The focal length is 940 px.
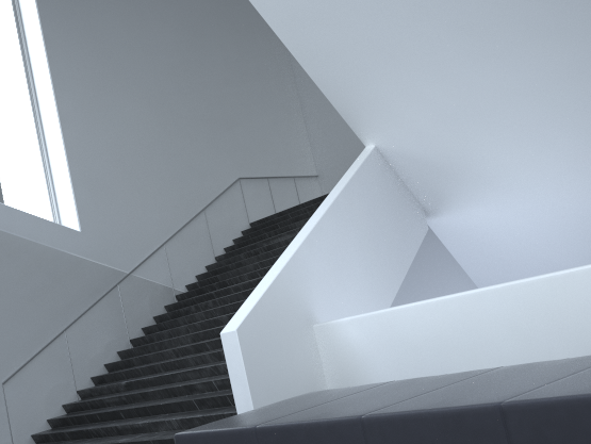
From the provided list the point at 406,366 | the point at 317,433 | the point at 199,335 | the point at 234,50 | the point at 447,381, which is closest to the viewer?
the point at 317,433

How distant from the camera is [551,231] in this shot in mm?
15870

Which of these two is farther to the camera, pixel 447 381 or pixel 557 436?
pixel 447 381

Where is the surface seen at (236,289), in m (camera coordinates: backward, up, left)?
(-17.36, -1.21, 1.07)

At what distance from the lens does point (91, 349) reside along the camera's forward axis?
57.7 ft

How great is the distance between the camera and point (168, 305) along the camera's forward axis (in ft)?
63.0

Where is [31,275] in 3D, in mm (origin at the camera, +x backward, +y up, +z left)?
(-16884, -936, 4686)

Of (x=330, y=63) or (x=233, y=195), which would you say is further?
(x=233, y=195)

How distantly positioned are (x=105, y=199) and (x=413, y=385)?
1268cm

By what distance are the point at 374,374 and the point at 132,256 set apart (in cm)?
865

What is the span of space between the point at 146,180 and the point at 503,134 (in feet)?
28.4

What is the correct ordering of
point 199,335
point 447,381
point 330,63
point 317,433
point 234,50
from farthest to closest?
1. point 234,50
2. point 199,335
3. point 330,63
4. point 447,381
5. point 317,433

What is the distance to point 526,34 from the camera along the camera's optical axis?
37.3ft

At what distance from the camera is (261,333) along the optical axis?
11.1 meters

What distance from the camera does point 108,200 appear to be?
18.8m

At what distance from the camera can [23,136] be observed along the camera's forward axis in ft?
59.9

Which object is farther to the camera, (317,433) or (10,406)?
(10,406)

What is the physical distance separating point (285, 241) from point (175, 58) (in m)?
5.80

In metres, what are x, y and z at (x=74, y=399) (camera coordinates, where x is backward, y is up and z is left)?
(-17.02, -3.14, 3.93)

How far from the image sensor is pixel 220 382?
12.8 m

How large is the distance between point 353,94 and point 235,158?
8159 millimetres

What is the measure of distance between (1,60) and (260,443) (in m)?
13.5

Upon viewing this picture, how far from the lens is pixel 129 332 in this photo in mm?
18447
